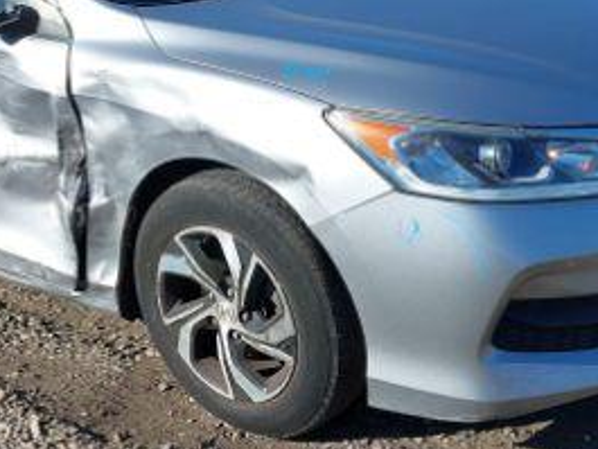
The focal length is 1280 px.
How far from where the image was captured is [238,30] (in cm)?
353

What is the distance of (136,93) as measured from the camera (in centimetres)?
354

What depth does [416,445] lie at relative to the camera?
11.8ft

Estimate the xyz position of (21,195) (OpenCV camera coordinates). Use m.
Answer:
(-0.86, -0.09, 3.94)

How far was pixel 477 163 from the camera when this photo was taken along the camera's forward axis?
3.07 meters

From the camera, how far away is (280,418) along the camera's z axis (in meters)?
3.54

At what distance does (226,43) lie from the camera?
347 cm

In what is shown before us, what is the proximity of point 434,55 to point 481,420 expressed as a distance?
0.94m

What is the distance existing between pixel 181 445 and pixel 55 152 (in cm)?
94

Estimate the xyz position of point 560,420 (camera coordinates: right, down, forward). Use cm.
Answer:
(74, 55, 366)

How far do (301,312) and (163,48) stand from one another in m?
0.85

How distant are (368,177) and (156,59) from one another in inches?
30.8

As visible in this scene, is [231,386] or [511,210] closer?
[511,210]

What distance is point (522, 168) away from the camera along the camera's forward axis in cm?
308

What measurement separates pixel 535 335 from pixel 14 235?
1.72 meters

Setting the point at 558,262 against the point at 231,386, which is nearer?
the point at 558,262

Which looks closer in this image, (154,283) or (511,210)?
(511,210)

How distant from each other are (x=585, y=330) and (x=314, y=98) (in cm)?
88

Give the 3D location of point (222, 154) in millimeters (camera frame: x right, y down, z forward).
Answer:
(-203, -185, 3359)

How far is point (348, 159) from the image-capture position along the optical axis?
10.3 feet

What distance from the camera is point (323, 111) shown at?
10.5ft
